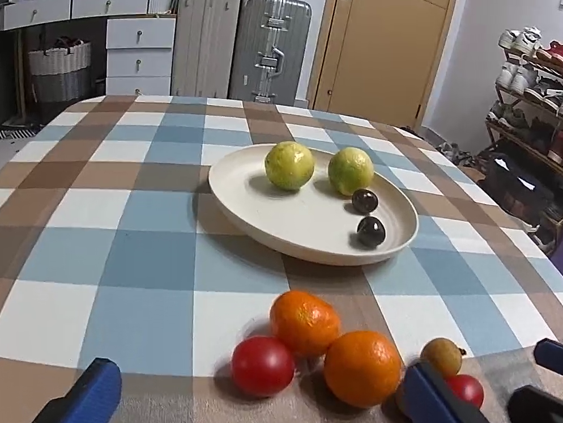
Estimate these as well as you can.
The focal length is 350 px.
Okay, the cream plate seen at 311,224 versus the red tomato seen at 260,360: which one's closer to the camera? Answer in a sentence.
In the depth comparison of the cream plate seen at 311,224 and the red tomato seen at 260,360, the closer one is the red tomato.
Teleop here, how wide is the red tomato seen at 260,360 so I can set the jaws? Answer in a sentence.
The span of the red tomato seen at 260,360 from edge to edge is 0.031 m.
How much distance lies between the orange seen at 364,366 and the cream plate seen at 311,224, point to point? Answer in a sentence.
Between the orange seen at 364,366 and the cream plate seen at 311,224, the distance is 0.170 m.
